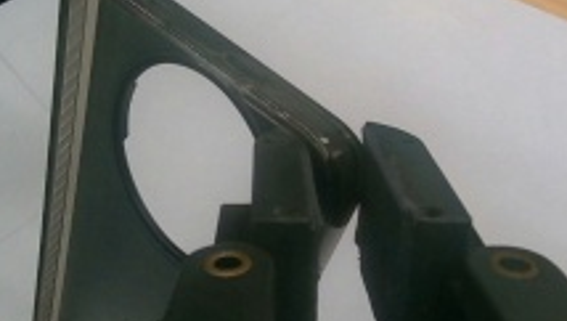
Give the depth of the spot at (104, 226) relative to the camera. Answer: 156 millimetres
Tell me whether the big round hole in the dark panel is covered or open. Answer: Open
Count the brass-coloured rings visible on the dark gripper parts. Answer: Two
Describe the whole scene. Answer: A dark, angular object with a large rounded opening and a ridged, lighter strip along its left side fills the left part of the view. Two dark gripper fingers with brass-coloured rings reach up from the bottom, on either side of the object's rounded corner. The background is a plain, pale surface, with a bit of tan at the top right corner.
Can you tell how far the point at (361, 149) is from the camera? Answer: 101 millimetres
What's the range from the camera to the point at (351, 163)? Answer: 100 millimetres
